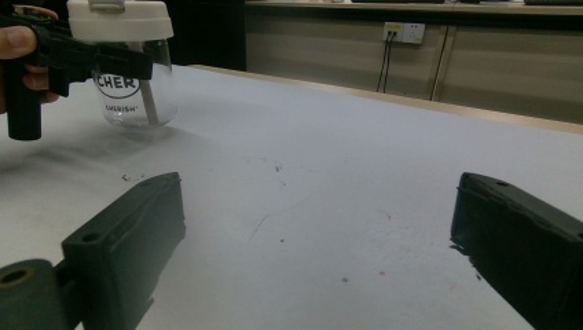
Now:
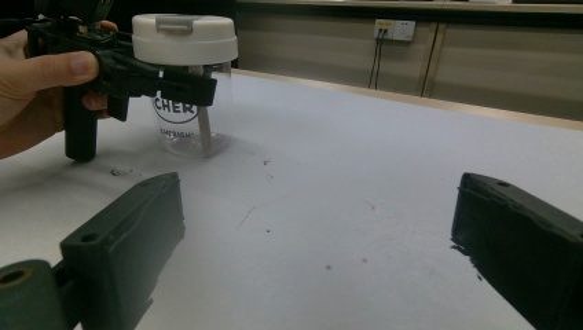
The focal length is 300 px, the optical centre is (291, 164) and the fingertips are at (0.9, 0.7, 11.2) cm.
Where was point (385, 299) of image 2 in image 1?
[405, 315]
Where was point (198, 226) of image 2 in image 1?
[210, 233]
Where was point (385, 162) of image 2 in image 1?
[399, 170]
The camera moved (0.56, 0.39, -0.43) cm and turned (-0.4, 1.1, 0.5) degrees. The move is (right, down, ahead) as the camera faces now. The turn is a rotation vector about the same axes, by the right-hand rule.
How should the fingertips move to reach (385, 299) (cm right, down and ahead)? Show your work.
Match in image 1: (405, 315)
Lens distortion: small
With the camera's turn undone = (405, 315) rotated by (0.4, -1.1, -0.5) degrees = (399, 310)
Shift in x = 399 - 385 = 14 px
Pixels from centre = 399 - 291 = 108 px
Depth = (focal length · move right - pixels from centre · move ahead) / shift = (300 · 0.56 - 108 · (-0.43)) / 14 = (168 - (-46.44)) / 14 = 214.44 / 14 = 15.3 cm
Right of the camera = (x - centre x) · depth / focal length = (385 - 291) · 15.3 / 300 = 4.8 cm
Down from the camera = (y - centre y) · depth / focal length = (299 - 164) · 15.3 / 300 = 6.9 cm
Offset = (right, down, depth) - fingertips = (4.8, 6.9, 15.3) - (0.9, 0.7, 11.2) = (3.9, 6.2, 4.1) cm
Between the fingers? no
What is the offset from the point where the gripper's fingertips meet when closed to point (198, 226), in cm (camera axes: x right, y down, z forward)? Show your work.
Match in image 1: (210, 233)
Lens distortion: small
With the camera's turn undone = (210, 233) rotated by (0.4, -1.1, -0.5) degrees = (205, 232)
Shift in x = 205 - 198 = 7 px, too small to triangulate
Estimated depth ≈ 20.0 cm
Right of the camera = (x - centre x) · depth / focal length = (198 - 291) · 20.0 / 300 = -6.2 cm
Down from the camera = (y - centre y) · depth / focal length = (226 - 164) · 20.0 / 300 = 4.1 cm
Offset = (right, down, depth) - fingertips = (-6.2, 4.1, 20.0) - (0.9, 0.7, 11.2) = (-7.1, 3.4, 8.8) cm
Between the fingers? no
